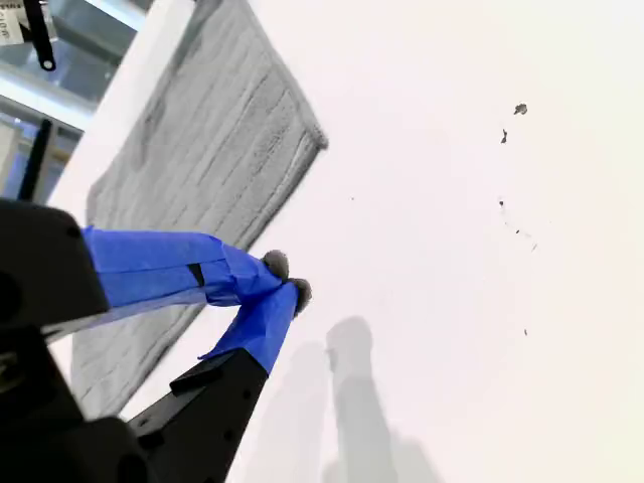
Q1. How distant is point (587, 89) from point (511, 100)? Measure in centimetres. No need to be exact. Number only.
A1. 2

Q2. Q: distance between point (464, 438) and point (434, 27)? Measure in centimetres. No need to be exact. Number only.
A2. 15

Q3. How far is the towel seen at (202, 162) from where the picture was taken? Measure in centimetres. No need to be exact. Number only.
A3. 32

